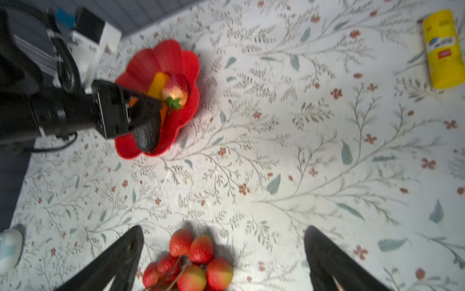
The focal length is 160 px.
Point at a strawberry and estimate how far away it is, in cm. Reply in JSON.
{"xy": [201, 251], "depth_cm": 24.4}
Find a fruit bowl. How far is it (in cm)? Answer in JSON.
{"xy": [167, 59], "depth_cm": 37.3}
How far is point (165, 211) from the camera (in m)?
0.317
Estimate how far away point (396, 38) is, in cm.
25.6
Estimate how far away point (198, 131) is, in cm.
34.0
